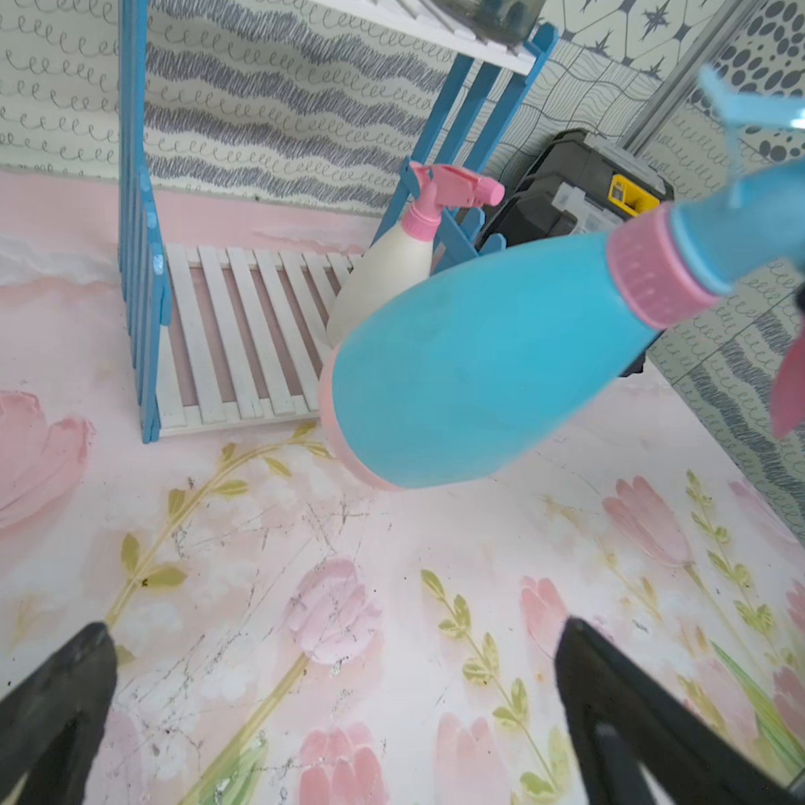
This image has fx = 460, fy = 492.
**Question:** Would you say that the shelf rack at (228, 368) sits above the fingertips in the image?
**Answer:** yes

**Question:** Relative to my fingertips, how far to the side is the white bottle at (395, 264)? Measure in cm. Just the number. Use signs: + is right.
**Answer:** 5.2

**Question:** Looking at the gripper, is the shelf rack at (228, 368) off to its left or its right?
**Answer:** left

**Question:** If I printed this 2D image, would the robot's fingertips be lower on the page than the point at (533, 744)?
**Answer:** no

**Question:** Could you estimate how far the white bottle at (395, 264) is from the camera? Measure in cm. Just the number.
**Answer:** 39.4

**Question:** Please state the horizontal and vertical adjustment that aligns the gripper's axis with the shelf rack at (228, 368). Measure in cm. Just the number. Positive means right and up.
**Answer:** [-9.5, -8.3]

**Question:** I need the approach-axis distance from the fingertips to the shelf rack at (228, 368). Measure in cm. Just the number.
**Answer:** 31.1

